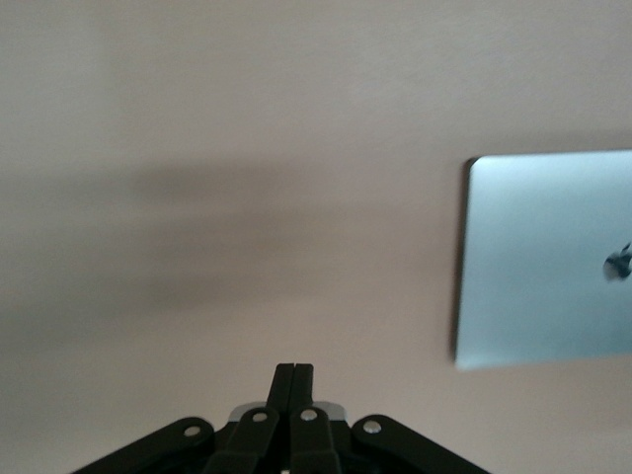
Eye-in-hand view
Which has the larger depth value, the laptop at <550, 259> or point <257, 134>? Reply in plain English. The laptop at <550, 259>, by depth.
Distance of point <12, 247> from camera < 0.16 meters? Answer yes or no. No.
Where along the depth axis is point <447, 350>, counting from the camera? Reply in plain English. It's 0.385 meters away.
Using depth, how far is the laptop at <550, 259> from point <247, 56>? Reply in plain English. They're about 0.322 meters apart.
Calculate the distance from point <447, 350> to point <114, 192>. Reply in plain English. It's about 0.341 meters.
